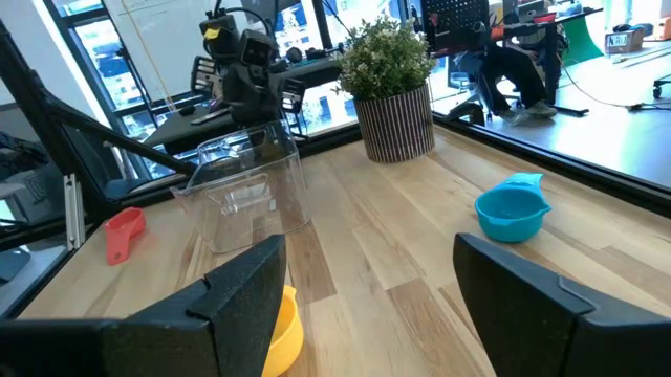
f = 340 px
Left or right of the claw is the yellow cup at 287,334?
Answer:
left
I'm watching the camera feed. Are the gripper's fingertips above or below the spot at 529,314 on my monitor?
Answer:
above
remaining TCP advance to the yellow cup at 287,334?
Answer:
around 112mm
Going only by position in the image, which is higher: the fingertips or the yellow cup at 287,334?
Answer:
the fingertips
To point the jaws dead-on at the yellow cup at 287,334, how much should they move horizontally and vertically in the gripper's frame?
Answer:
left 54mm / down 144mm
